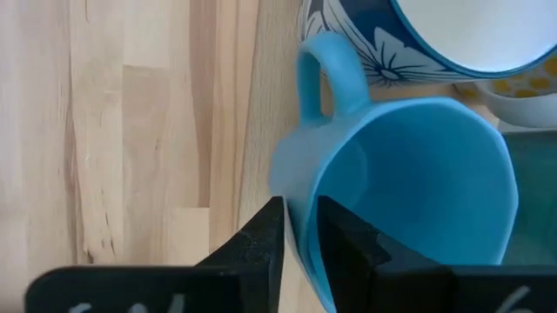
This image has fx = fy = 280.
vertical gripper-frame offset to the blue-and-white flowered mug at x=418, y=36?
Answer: It's 2.4 inches up.
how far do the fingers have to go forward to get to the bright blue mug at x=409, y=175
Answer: About 1.7 inches along the axis.
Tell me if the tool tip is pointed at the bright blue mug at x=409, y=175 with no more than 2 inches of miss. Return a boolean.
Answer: false
